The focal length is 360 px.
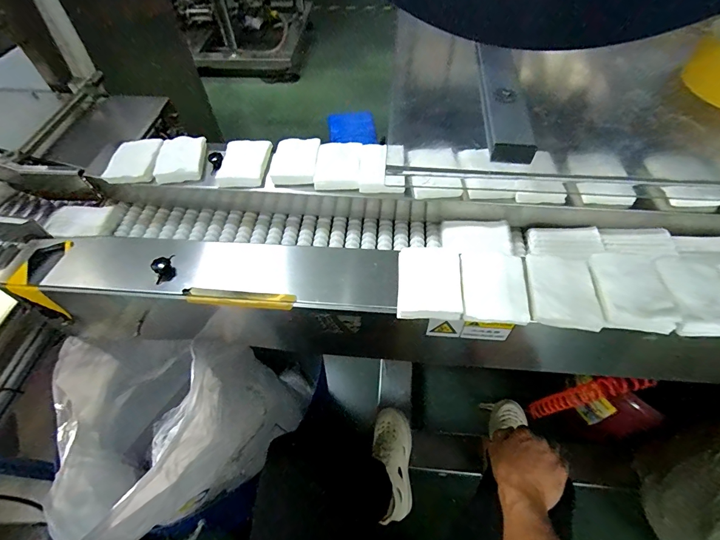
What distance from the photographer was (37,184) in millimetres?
681

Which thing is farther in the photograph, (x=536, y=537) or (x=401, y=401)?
(x=401, y=401)

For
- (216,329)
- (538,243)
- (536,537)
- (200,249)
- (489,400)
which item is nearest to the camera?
(536,537)

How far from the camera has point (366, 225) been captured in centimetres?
61.6

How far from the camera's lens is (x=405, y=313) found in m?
0.43

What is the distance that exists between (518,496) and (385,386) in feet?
2.27

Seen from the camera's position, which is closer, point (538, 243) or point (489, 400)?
point (538, 243)

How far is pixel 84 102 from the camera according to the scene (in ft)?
2.72

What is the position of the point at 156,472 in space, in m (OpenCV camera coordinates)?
(-0.280, 0.280, 0.496)

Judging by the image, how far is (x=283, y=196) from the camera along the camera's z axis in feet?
2.06

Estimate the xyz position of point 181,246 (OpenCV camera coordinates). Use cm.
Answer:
(-25.5, -3.4, 51.3)

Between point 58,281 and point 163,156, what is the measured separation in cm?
24.3

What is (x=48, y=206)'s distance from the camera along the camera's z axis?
65.5cm

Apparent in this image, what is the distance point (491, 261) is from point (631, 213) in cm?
26.1

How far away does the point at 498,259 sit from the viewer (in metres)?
0.48

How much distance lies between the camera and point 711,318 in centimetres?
39.9

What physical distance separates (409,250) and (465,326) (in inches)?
4.82

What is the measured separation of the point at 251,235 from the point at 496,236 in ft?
1.31

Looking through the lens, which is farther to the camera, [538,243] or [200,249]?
[538,243]

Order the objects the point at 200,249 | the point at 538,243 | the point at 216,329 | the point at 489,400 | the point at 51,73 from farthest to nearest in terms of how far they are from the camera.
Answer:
1. the point at 489,400
2. the point at 51,73
3. the point at 216,329
4. the point at 538,243
5. the point at 200,249

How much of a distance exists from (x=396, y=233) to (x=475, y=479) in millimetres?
831

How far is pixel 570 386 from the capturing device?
103.9 cm

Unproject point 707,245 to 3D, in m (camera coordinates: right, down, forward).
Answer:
(0.507, -0.036, 0.524)
